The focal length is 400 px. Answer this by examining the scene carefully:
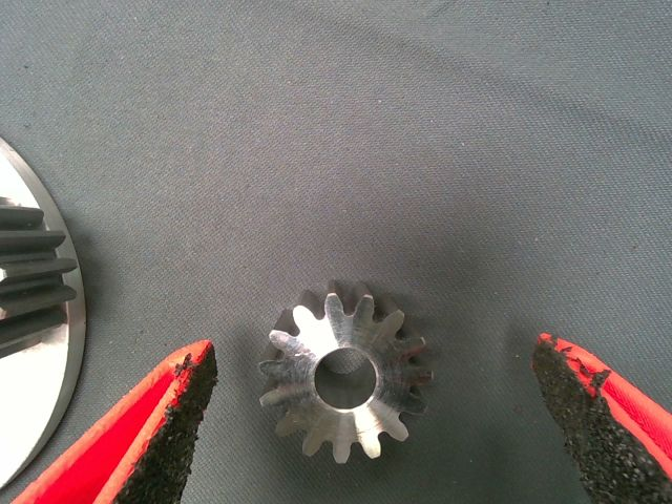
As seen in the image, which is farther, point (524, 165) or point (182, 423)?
point (524, 165)

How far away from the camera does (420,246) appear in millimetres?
120

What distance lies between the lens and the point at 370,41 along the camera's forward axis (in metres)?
0.116

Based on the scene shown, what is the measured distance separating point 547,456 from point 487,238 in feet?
0.230

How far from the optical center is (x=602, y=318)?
121 millimetres

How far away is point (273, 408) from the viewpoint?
122mm

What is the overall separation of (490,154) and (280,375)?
8.5 cm

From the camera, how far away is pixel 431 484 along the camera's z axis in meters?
0.124

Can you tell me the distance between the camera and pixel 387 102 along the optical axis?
4.61 inches

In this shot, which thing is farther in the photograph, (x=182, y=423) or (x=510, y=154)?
(x=510, y=154)

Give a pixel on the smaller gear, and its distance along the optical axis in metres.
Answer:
(345, 383), 0.113 metres

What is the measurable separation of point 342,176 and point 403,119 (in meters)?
0.024

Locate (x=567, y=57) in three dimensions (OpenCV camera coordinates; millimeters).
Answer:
(66, -55, 117)

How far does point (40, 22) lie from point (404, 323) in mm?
136

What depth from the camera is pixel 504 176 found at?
119mm

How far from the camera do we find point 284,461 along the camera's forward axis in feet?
0.402

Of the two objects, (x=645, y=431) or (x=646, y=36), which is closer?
(x=645, y=431)

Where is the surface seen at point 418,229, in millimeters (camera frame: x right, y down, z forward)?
(22, -5, 119)
